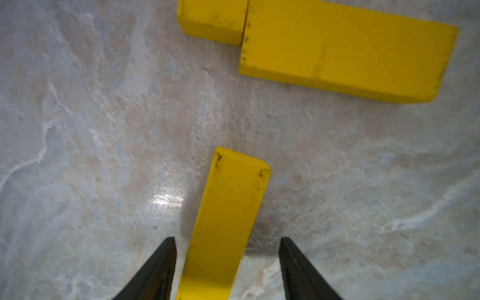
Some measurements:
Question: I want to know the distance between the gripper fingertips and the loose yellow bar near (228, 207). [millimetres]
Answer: 25 mm.

